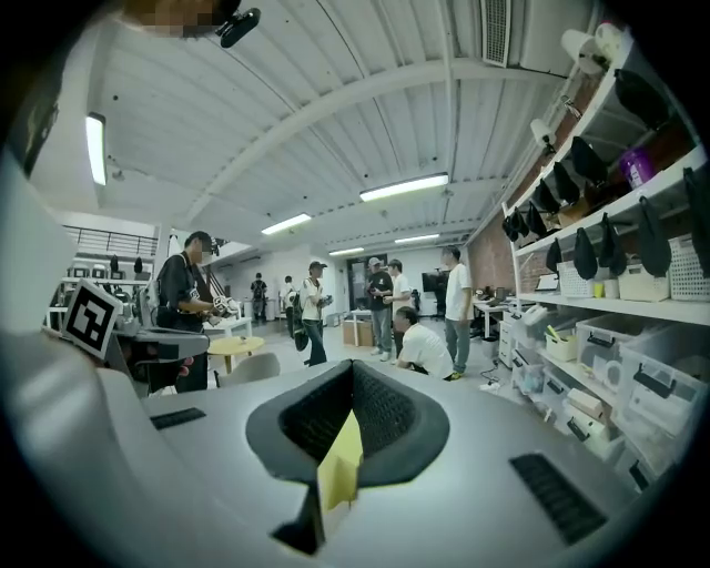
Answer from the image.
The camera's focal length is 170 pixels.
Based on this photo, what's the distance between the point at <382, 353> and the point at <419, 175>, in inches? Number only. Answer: 117.8
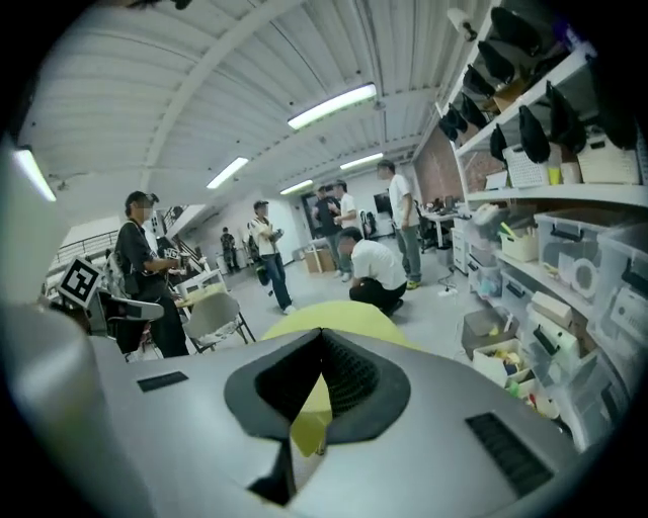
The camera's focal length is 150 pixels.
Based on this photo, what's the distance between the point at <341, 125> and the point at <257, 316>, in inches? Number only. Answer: 146.7
